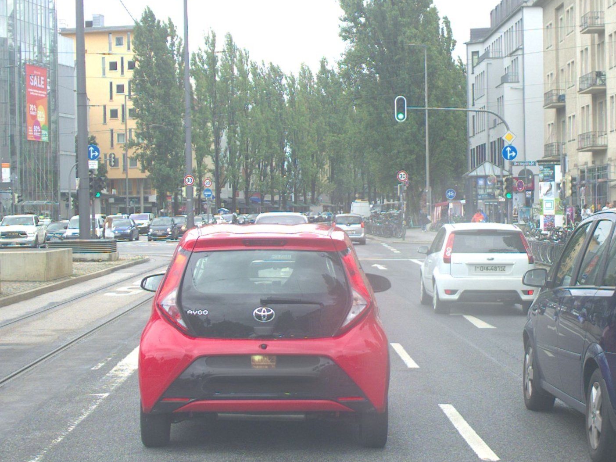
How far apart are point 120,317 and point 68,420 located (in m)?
11.4

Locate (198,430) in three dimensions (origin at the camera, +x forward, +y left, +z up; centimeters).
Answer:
(925, 68, -122)

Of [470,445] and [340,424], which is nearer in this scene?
[340,424]

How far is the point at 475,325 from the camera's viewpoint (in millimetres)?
21247

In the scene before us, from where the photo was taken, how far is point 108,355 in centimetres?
1619

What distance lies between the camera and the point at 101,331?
770 inches

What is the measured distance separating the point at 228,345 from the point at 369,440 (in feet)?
5.21

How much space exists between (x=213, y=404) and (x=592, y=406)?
2.47 m

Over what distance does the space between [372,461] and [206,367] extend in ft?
3.97

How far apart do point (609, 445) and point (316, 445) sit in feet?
6.23

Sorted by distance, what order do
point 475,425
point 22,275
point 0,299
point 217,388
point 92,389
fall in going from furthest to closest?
point 22,275
point 0,299
point 92,389
point 475,425
point 217,388

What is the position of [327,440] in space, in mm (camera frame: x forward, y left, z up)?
(9966, -131, -1380)

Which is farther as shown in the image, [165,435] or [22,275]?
[22,275]

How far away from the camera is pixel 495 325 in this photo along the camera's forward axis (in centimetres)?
2124

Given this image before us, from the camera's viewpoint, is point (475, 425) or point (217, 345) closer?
point (217, 345)

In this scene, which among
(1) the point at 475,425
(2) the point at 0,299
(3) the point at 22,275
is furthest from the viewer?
(3) the point at 22,275

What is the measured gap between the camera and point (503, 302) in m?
23.8

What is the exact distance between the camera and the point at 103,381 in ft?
45.2

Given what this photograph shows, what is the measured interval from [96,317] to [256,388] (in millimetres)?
13824

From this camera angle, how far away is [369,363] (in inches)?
355

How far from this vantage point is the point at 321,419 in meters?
9.00

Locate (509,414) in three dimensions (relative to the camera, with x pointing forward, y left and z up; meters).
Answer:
(11.71, -1.57, -1.42)

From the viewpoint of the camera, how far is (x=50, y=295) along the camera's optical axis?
95.1 ft
